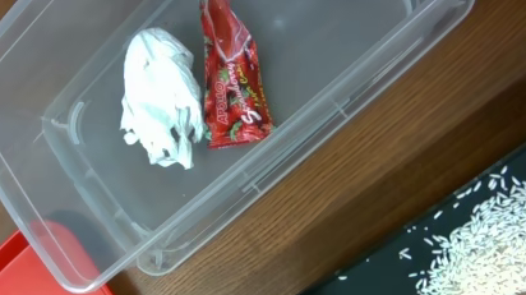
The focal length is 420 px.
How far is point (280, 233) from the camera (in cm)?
32.2
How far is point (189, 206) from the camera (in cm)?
23.5
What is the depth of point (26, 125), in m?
0.343
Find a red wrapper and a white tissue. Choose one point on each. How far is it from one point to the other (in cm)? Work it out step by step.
Red wrapper: at (238, 115), depth ≈ 31.1 cm
White tissue: at (161, 93), depth ≈ 31.9 cm
Offset in the image plane ≈ 6.1 cm
Depth offset = 31.9 - 31.1 = 0.8 cm
Total distance = √(offset in the image plane² + depth offset²) = √(6.1² + 0.8²) = 6.2 cm
